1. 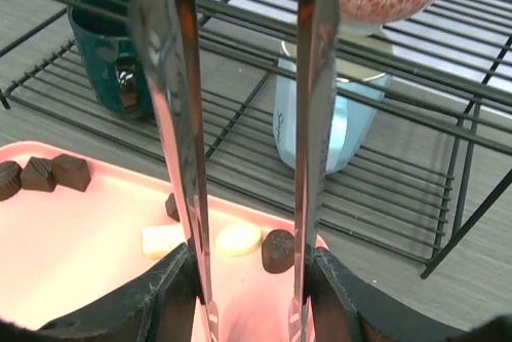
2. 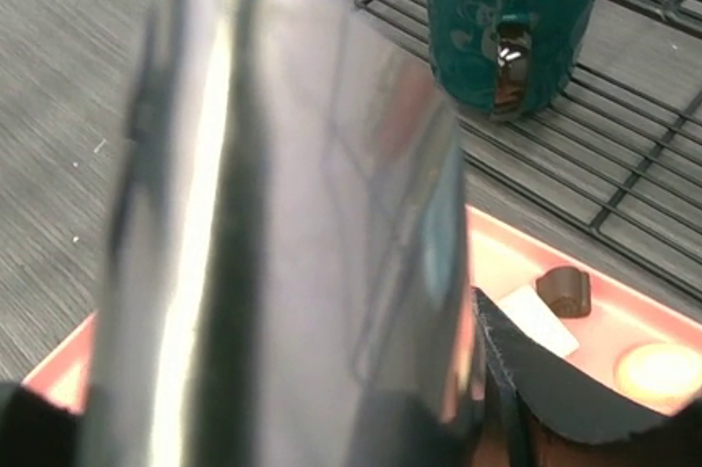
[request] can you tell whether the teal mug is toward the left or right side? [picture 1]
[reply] left
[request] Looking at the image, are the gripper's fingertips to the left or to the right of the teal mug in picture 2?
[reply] left
